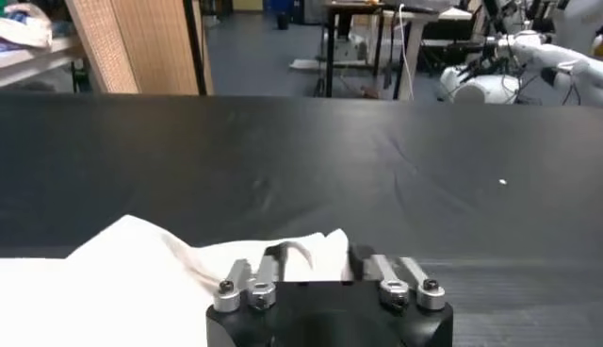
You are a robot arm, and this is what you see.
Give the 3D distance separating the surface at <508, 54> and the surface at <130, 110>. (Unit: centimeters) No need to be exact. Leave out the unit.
134
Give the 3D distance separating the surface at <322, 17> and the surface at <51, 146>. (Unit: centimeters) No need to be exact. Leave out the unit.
586
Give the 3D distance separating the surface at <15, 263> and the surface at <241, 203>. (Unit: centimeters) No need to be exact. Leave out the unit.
16
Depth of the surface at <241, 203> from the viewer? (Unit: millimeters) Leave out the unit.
278
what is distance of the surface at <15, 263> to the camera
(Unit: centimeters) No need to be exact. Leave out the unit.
20
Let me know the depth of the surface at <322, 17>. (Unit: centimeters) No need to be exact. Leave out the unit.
547
